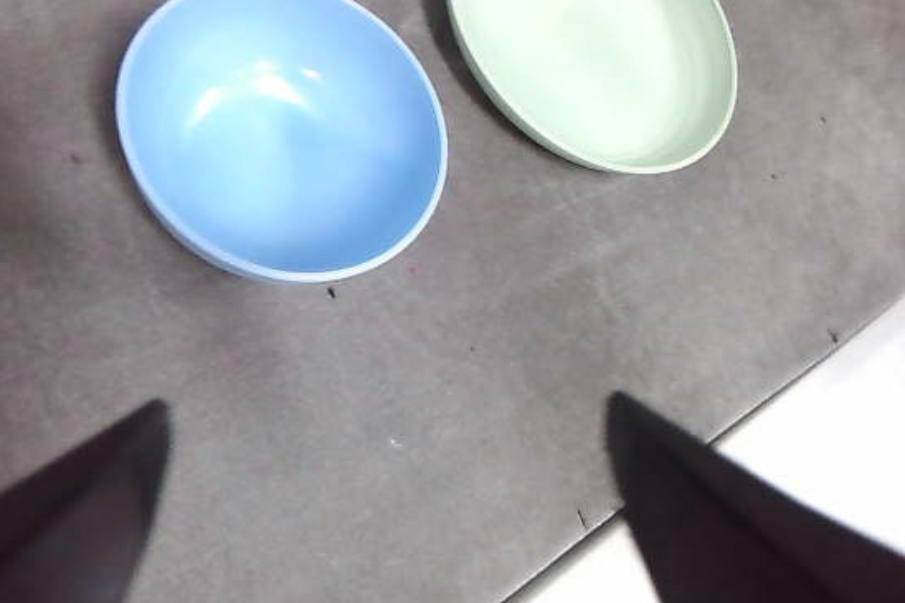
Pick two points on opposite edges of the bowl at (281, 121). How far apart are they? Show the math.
Physical span ≈ 13.9 cm
Edge pixels: (118, 128), (445, 128)
Apparent span = 445 - 118 = 327 px
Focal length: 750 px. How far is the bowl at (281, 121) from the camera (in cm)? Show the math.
Distance = focal length × physical span / apparent span = 750 × 13.9 / 327 = 31.9 cm
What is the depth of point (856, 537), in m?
0.079
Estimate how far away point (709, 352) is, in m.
0.421
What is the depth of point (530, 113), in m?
0.419
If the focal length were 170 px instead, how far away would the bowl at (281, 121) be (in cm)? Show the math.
Distance = focal length × physical span / apparent span = 170 × 13.9 / 327 = 7.2 cm
